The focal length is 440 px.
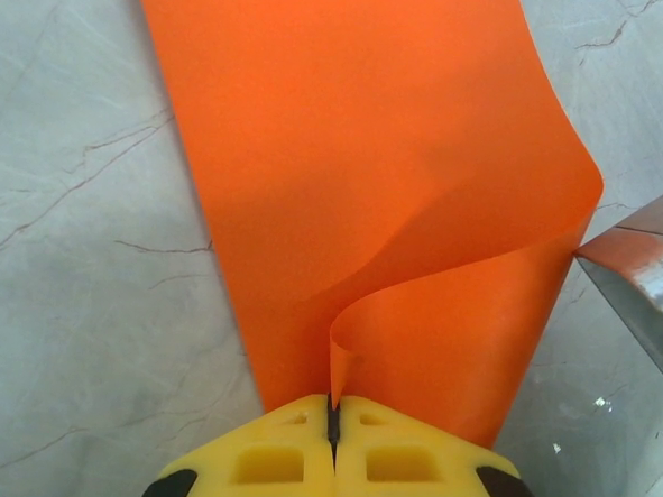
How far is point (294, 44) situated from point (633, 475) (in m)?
0.164

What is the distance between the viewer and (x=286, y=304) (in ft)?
0.296

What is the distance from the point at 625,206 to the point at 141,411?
0.152 m

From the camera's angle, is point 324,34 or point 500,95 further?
point 500,95

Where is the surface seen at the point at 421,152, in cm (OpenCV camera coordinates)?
(2.2, -2.3, 10.6)

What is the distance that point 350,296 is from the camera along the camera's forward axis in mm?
96

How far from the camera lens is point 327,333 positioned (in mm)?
93

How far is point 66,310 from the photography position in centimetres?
7.5

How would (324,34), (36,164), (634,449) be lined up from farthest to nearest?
1. (634,449)
2. (324,34)
3. (36,164)

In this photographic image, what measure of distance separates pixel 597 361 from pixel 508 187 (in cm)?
6.4

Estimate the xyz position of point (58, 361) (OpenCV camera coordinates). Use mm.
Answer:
(-46, 19, 74)

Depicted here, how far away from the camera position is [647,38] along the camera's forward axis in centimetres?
15.2

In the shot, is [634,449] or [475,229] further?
[634,449]

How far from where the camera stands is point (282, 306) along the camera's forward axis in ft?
0.295

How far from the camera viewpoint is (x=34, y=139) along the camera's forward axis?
0.074 metres

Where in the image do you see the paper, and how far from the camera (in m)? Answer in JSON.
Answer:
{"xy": [359, 186], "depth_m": 0.098}

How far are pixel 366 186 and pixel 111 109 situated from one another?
5.3 cm

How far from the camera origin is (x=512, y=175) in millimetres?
120
